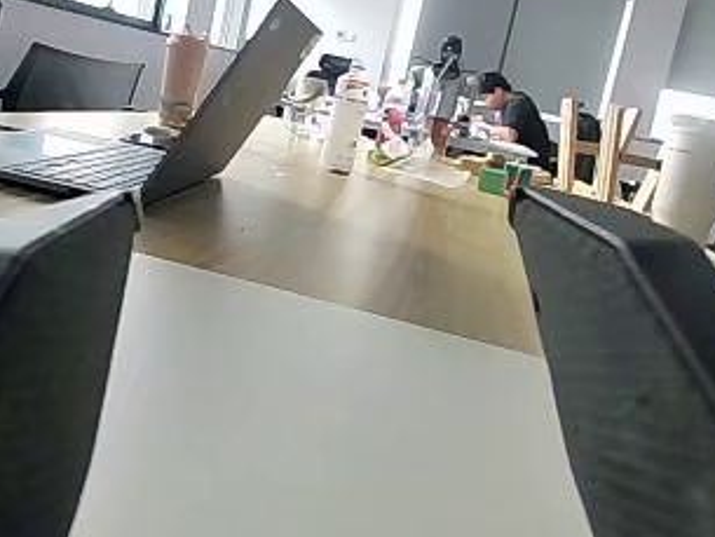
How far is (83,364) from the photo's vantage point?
3.39 inches

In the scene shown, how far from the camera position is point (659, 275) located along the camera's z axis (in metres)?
0.071

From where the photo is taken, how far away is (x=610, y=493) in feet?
0.257

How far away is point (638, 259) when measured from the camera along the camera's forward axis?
0.072 m

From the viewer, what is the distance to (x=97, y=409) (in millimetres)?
93

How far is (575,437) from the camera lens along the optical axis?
0.283ft

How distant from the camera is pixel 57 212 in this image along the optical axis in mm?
85

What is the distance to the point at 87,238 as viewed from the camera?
0.275 feet
